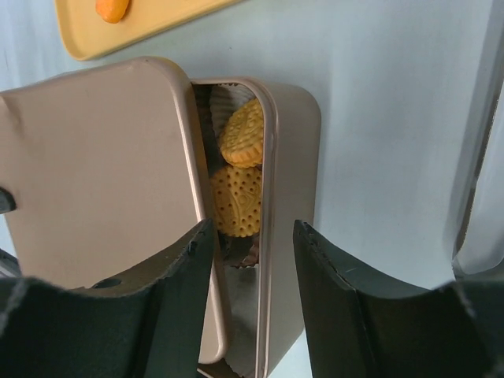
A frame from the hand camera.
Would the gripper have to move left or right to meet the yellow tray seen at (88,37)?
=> left
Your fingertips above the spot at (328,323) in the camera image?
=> yep
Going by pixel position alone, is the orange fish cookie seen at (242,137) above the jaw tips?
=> yep
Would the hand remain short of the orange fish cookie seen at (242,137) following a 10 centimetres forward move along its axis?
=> nope
